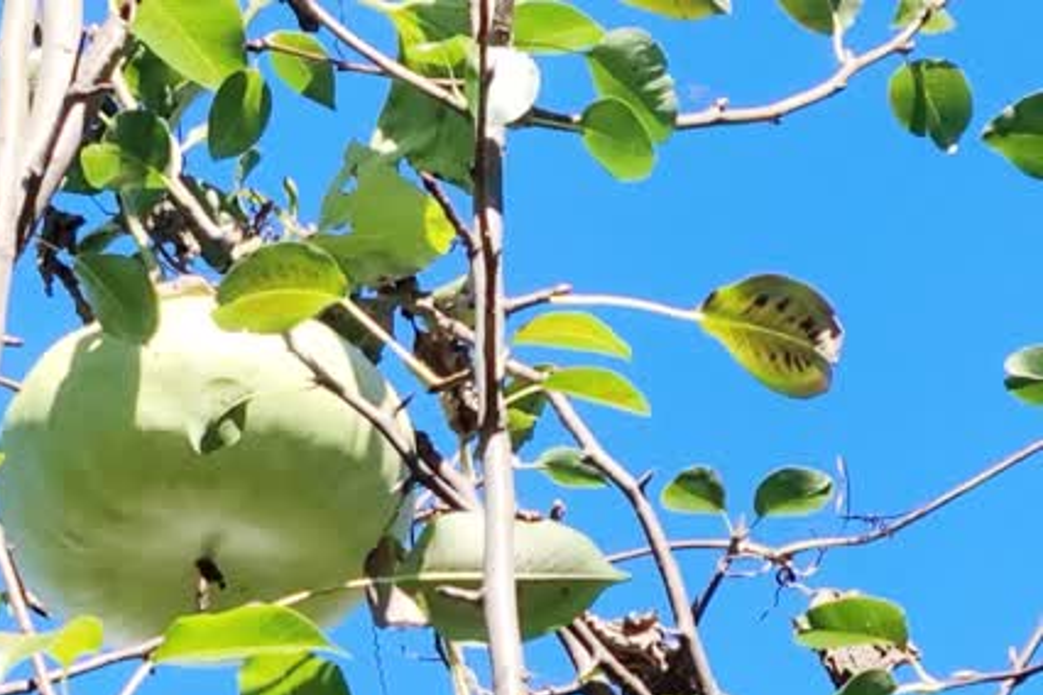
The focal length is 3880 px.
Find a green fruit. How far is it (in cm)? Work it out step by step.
Position in the image: (197, 473)
Opposite edges: (1, 483), (397, 458)
Apparent size = sqrt((397 - 1)^2 + (483 - 458)^2) = 397 px
Physical size ≈ 17.9 cm
Depth = focal length * physical size / apparent size = 3880 * 17.9 / 397 = 174.9 cm
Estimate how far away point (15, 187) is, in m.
1.525
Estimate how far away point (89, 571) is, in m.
1.787
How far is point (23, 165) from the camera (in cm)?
155.6
